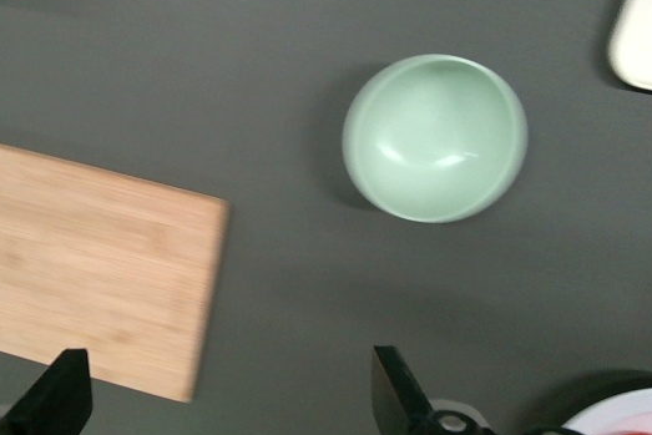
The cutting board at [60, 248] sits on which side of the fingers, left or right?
left
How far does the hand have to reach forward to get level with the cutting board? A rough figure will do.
337mm
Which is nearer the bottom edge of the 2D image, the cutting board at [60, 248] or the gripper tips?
the gripper tips
